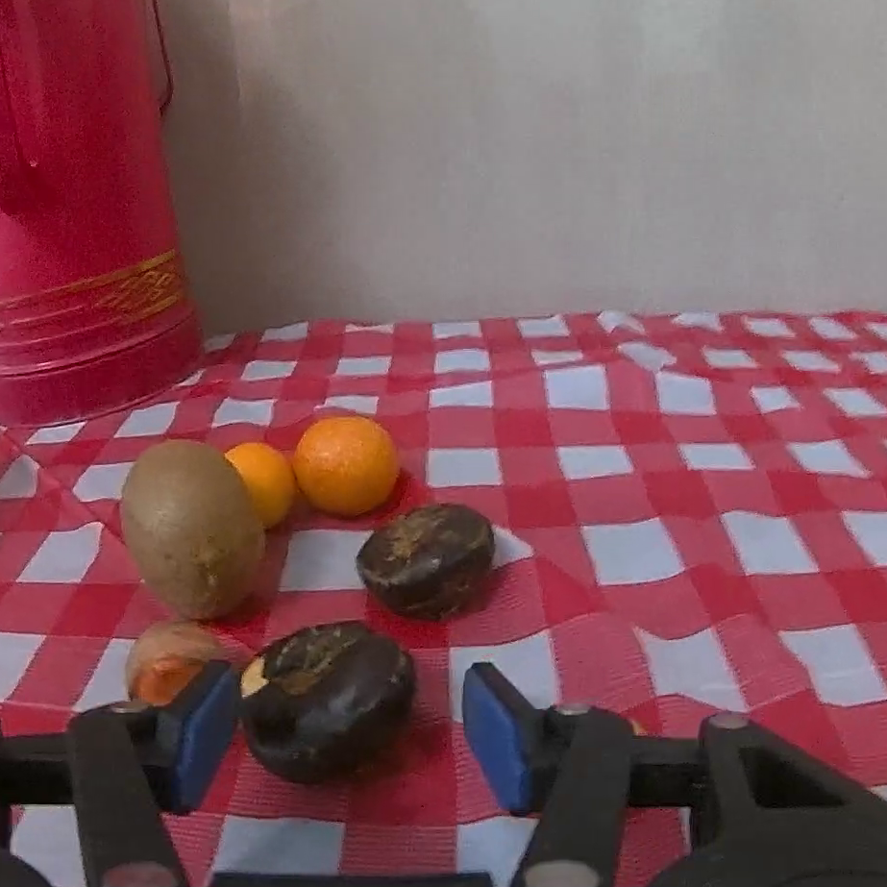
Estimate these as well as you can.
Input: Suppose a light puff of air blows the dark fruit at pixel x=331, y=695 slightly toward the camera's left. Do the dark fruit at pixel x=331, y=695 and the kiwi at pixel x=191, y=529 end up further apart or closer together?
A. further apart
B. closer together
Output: B
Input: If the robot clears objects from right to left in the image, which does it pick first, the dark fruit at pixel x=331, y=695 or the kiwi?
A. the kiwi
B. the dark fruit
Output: B
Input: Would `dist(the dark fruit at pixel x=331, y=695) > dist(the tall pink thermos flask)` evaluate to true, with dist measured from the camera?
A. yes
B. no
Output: B
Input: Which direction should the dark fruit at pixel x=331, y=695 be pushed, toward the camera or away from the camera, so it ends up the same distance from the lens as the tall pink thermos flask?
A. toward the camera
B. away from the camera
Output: B
